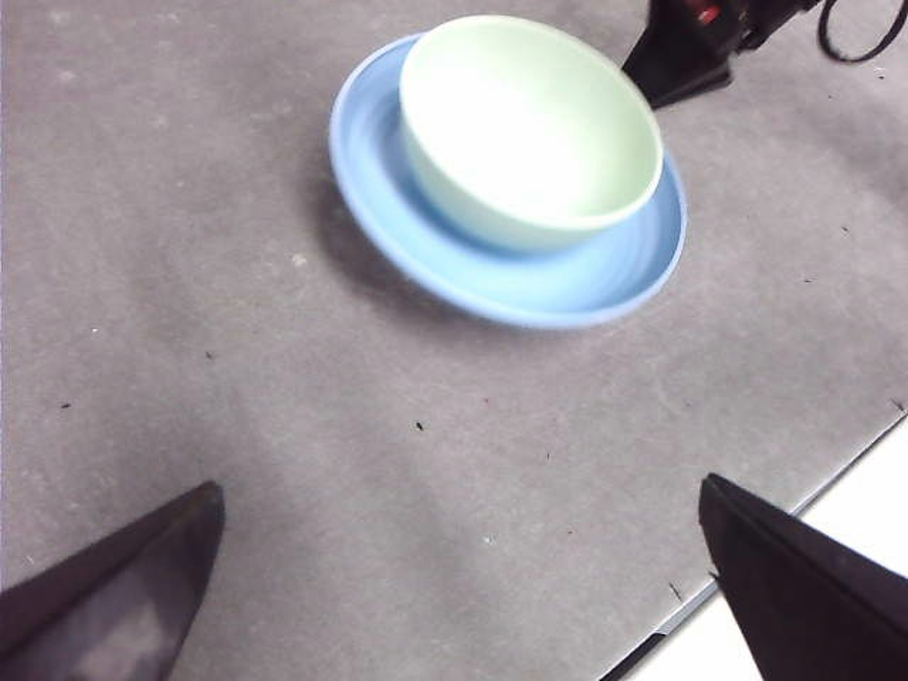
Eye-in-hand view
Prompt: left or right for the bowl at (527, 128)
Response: right

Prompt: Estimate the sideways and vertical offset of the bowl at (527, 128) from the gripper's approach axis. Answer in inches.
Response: 1.6 to the right, then 2.1 up

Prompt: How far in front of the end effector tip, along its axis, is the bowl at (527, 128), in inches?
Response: 13.2

